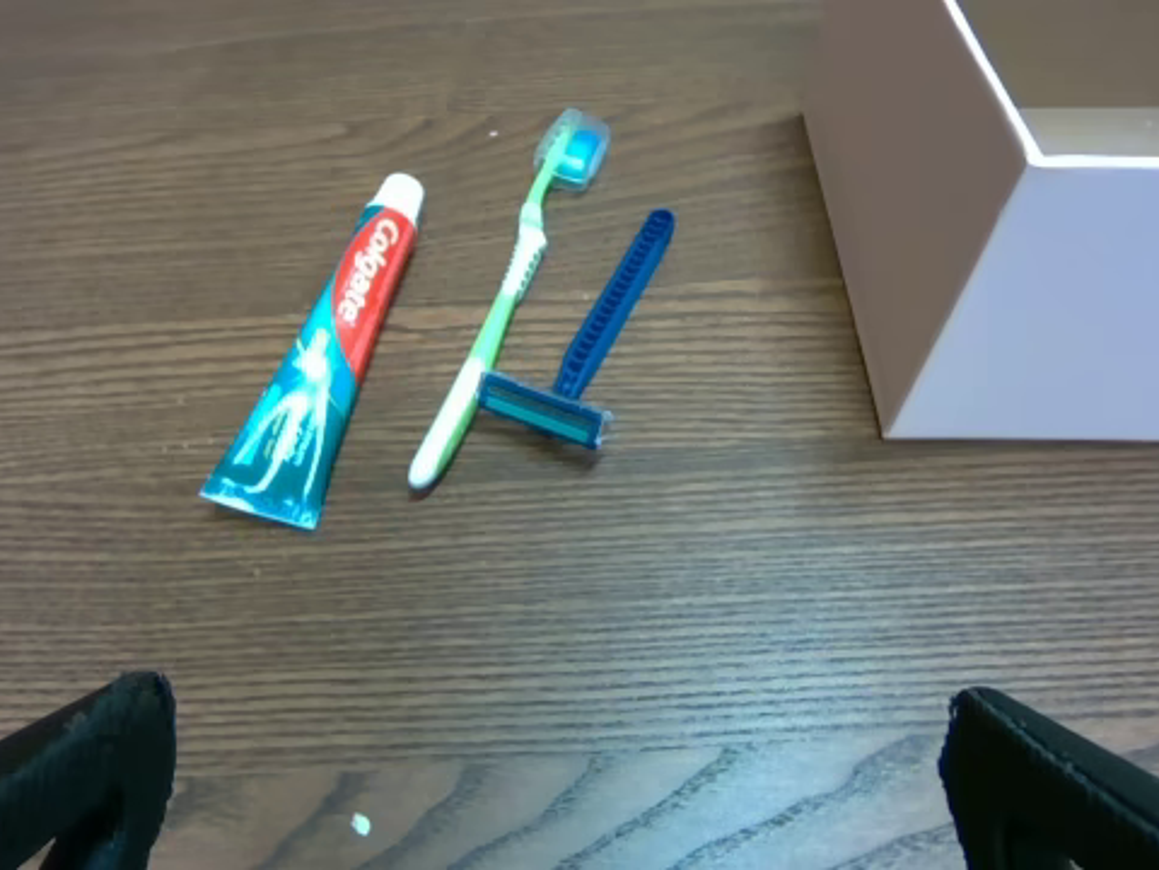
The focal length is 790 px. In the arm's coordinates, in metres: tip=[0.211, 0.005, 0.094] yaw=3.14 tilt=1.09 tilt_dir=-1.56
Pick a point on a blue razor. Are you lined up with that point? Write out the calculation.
Blue razor: pixel (549, 412)
Spot straight below the gripper: (570, 855)
Gap right in the picture ≈ -0.006 m
Gap up in the picture ≈ 0.119 m
Picture right, in the arm's axes = (cos(yaw), sin(yaw)) = (cos(3.14), sin(3.14)) = (-1.000, 0.002)
Picture up, in the arm's axes = (-sin(yaw), cos(yaw)) = (-0.002, -1.000)
Move = gap right * picture right + gap up * picture up = -0.006 * (-1.000, 0.002) + 0.119 * (-0.002, -1.000) = (0.006, -0.119) m
New position = tip + move = (0.211, 0.005) + (0.006, -0.119) = (0.217, -0.114) m
Length of the move = sqrt(0.006^2 + (-0.119)^2) = 0.119 m
Lined up (within 0.02 m)? 0.119 >= 0.02, so no
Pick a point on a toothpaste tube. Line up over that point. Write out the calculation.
Toothpaste tube: pixel (269, 479)
Spot straight below the gripper: (570, 855)
Gap right in the picture ≈ -0.090 m
Gap up in the picture ≈ 0.098 m
Picture right, in the arm's axes = (cos(yaw), sin(yaw)) = (cos(3.14), sin(3.14)) = (-1.000, 0.002)
Picture up, in the arm's axes = (-sin(yaw), cos(yaw)) = (-0.002, -1.000)
Move = gap right * picture right + gap up * picture up = -0.090 * (-1.000, 0.002) + 0.098 * (-0.002, -1.000) = (0.090, -0.098) m
New position = tip + move = (0.211, 0.005) + (0.090, -0.098) = (0.301, -0.093) m
Length of the move = sqrt(0.090^2 + (-0.098)^2) = 0.133 m
Lined up before the move (within 0.02 m)? 0.133 >= 0.02, so no
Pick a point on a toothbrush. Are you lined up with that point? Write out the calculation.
Toothbrush: pixel (571, 153)
Spot straight below the gripper: (570, 855)
Gap right in the picture ≈ 0.000 m
Gap up in the picture ≈ 0.259 m
Picture right, in the arm's axes = (cos(yaw), sin(yaw)) = (cos(3.14), sin(3.14)) = (-1.000, 0.002)
Picture up, in the arm's axes = (-sin(yaw), cos(yaw)) = (-0.002, -1.000)
Move = gap right * picture right + gap up * picture up = 0.000 * (-1.000, 0.002) + 0.259 * (-0.002, -1.000) = (-0.001, -0.259) m
New position = tip + move = (0.211, 0.005) + (-0.001, -0.259) = (0.210, -0.254) m
Length of the move = sqrt((-0.001)^2 + (-0.259)^2) = 0.259 m
Lined up (within 0.02 m)? 0.259 >= 0.02, so no
